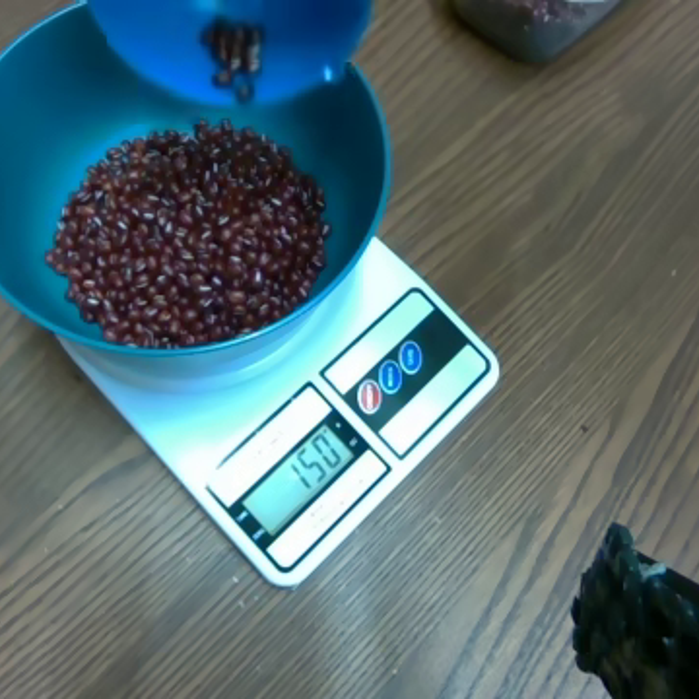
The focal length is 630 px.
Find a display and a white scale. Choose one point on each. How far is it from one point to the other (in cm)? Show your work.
Display: pixel (303, 474), depth ≈ 28.8 cm
White scale: pixel (296, 430), depth ≈ 29.2 cm
Difference across the image ≈ 2.0 cm
Depth difference = 29.2 - 28.8 = 0.4 cm
Distance = √(difference across the image² + depth difference²) = √(2.0² + 0.4²) = 2.0 cm
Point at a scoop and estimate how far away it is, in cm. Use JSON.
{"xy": [152, 28], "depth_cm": 22.2}
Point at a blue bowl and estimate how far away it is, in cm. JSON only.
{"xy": [63, 99], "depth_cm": 28.0}
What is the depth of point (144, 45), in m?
0.223
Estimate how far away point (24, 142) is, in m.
0.270
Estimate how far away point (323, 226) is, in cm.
29.3
